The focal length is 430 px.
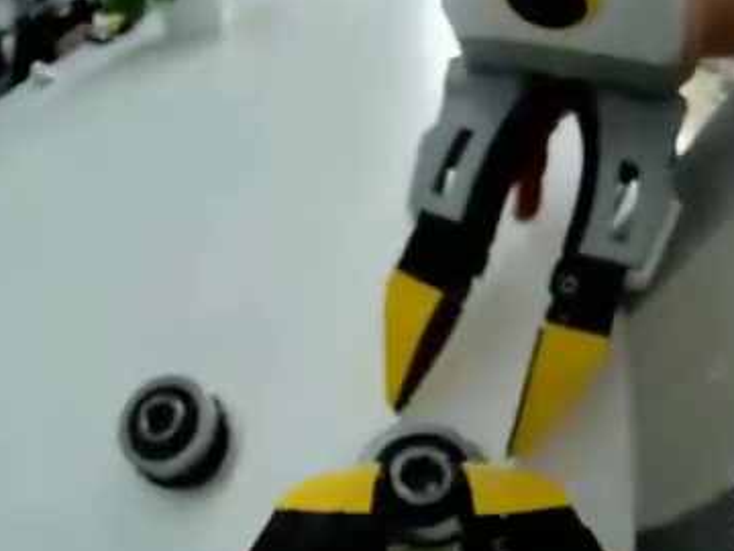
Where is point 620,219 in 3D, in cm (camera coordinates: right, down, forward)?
(7.9, -1.7, 11.8)

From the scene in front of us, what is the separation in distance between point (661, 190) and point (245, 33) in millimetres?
689

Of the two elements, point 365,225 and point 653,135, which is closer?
point 653,135

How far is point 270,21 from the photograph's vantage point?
668 mm

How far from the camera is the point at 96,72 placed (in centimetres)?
61.3

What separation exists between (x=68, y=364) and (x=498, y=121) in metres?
0.229

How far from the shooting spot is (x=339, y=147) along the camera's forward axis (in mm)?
302

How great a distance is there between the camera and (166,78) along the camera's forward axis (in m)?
0.492

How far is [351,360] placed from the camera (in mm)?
178

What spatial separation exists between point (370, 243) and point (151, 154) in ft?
0.766

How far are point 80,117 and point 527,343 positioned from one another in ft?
1.868

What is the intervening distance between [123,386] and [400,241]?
157 millimetres

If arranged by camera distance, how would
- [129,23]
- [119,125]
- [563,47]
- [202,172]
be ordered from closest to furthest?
[563,47]
[202,172]
[119,125]
[129,23]

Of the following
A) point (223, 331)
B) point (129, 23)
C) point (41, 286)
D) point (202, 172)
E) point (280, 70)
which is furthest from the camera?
point (129, 23)

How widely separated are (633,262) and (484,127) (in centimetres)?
6.5

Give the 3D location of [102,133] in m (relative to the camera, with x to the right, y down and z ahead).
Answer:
(-0.289, -0.148, 0.388)

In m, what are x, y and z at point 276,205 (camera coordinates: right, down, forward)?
(-0.056, -0.043, 0.259)

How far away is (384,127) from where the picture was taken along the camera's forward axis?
12.56 inches

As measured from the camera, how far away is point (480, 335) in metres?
0.181

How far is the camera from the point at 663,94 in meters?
0.100

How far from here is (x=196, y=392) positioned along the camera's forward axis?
15.1 centimetres

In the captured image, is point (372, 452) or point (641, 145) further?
point (372, 452)

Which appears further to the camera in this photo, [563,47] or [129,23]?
[129,23]
